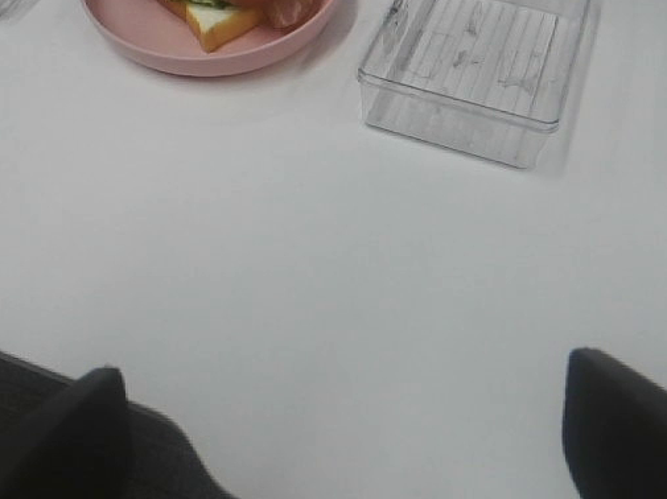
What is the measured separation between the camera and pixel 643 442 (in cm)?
9.4

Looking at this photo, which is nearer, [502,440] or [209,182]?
[502,440]

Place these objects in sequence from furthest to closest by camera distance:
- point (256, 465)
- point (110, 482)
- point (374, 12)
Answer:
1. point (374, 12)
2. point (256, 465)
3. point (110, 482)

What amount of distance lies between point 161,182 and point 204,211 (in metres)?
0.038

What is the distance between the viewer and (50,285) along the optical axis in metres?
0.393

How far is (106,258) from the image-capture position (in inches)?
15.88

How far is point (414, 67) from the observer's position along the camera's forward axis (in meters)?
0.495

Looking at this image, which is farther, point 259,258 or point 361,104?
point 361,104

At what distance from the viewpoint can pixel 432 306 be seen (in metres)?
0.386

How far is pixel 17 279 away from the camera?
396mm

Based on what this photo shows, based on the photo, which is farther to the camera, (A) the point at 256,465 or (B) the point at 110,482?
(A) the point at 256,465

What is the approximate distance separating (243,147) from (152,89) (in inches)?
3.51

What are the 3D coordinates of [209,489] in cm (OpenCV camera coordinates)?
(-6.3, 12.1, 33.9)

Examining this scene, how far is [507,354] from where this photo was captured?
1.216 feet

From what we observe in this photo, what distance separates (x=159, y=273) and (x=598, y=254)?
0.268 metres

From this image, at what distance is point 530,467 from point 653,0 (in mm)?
409

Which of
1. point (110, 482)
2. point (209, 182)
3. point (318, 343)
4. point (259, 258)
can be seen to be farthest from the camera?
point (209, 182)

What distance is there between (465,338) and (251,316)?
0.123 metres

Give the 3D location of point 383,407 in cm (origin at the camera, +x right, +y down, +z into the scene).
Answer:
(2.7, 8.4, 35.3)

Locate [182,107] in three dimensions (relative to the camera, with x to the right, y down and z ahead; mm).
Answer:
(-108, -102, 472)

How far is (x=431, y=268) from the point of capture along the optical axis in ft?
1.314

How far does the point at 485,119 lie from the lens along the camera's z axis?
0.416m
